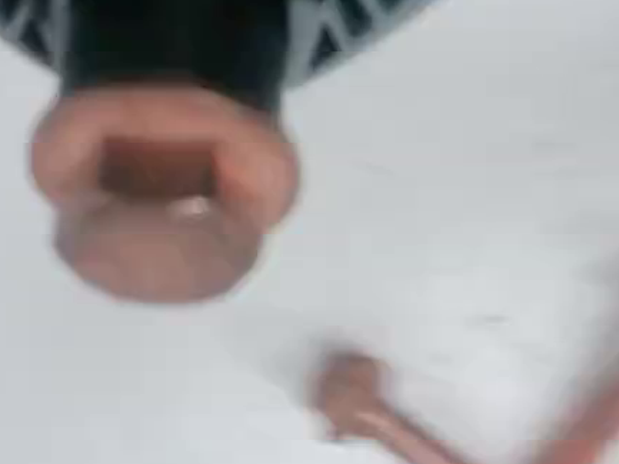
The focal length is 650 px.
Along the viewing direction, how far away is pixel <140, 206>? 9.6 centimeters.
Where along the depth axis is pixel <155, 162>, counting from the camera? 9.9 centimeters.
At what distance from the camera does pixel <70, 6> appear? 10.9 centimeters.
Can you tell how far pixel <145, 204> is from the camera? 9.6 centimeters.
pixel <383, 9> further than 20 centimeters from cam No.
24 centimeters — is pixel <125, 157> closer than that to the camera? Yes.
